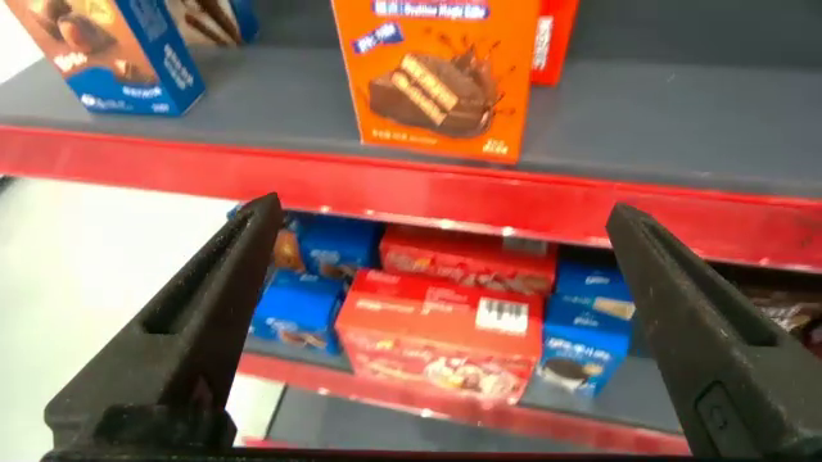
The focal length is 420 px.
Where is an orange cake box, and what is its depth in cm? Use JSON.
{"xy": [438, 53], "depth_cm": 21.9}
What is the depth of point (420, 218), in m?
0.29
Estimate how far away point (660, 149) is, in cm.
25.9
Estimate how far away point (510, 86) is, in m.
0.22
